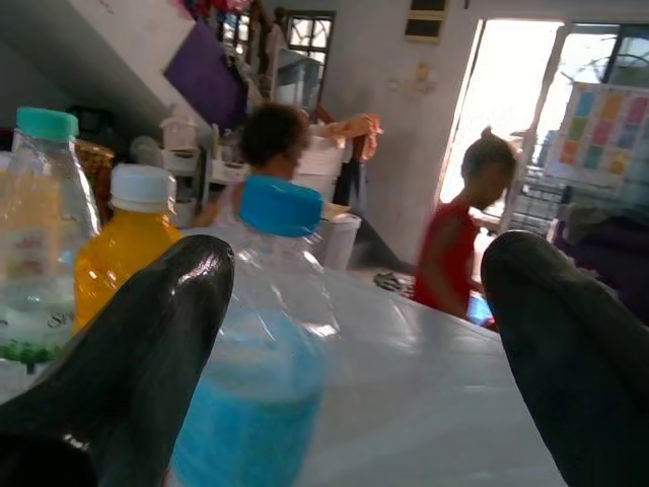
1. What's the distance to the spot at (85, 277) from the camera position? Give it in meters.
0.192 meters.
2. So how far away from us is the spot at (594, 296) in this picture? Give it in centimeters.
It's about 7.1 centimeters away.
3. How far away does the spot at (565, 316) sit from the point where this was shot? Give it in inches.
Its depth is about 2.8 inches.
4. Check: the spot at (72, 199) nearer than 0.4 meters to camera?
Yes.
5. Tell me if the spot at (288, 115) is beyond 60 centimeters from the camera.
Yes.
